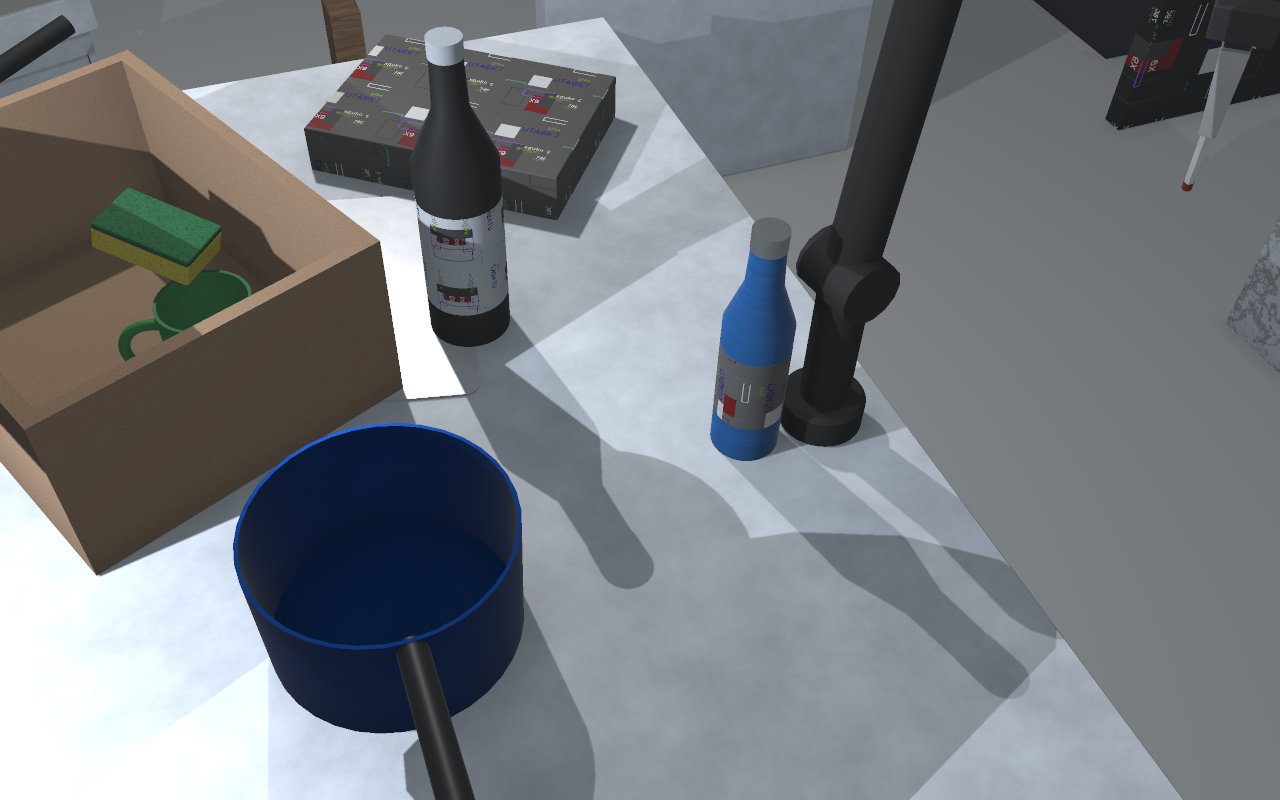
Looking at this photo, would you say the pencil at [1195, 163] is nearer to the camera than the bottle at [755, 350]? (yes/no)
No.

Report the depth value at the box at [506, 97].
Its depth is about 1351 mm.

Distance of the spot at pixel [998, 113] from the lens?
The camera is 2990 mm from the spot at pixel [998, 113].

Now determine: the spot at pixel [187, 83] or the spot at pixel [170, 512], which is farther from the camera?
The spot at pixel [187, 83] is farther.

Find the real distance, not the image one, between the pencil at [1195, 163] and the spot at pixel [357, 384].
Somewhere around 821 mm.

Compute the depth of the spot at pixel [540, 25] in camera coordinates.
The spot at pixel [540, 25] sits about 2364 mm away.

